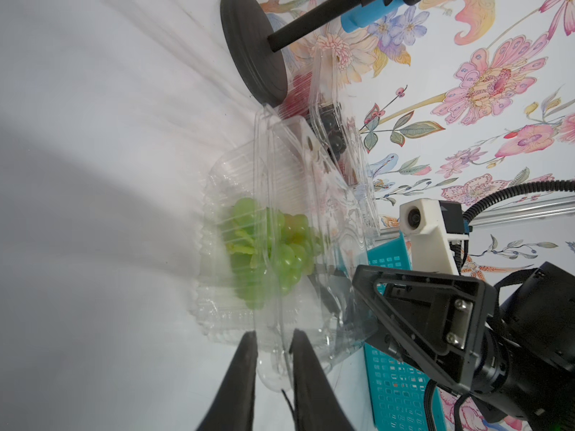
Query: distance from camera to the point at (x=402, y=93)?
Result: In this image, the depth of the point at (x=402, y=93) is roughly 429mm.
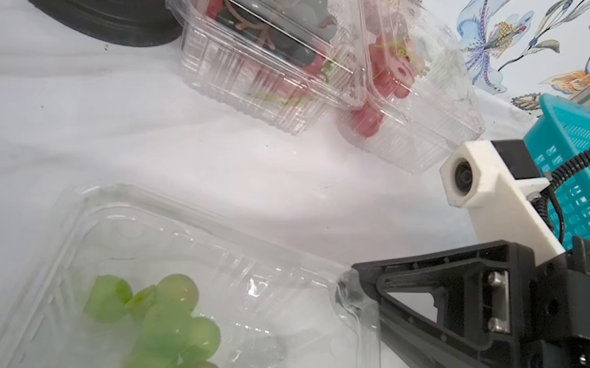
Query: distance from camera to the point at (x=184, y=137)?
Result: In this image, the depth of the point at (x=184, y=137) is roughly 244mm.
